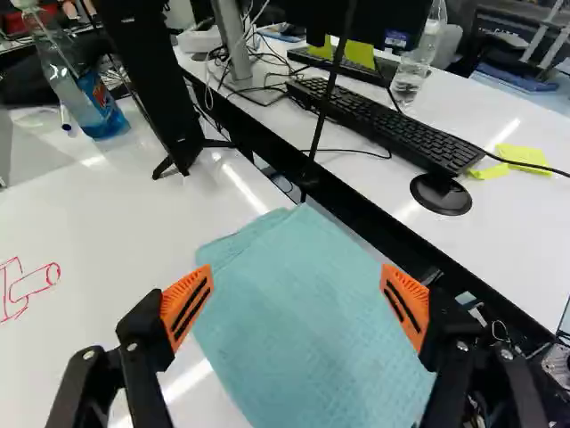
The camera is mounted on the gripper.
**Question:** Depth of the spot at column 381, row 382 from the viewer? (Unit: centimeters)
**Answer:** 19.3 centimetres

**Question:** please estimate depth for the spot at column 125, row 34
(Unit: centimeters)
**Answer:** 18.3 centimetres

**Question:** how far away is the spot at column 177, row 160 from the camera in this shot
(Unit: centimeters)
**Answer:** 28.4 centimetres

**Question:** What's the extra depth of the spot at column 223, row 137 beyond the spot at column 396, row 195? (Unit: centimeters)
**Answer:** 10.8 centimetres

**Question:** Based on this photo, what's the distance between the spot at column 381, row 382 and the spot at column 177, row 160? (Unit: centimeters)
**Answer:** 34.0 centimetres

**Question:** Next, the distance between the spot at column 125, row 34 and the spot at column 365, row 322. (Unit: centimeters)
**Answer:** 35.7 centimetres

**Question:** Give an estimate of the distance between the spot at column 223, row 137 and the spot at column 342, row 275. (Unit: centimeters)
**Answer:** 36.1 centimetres

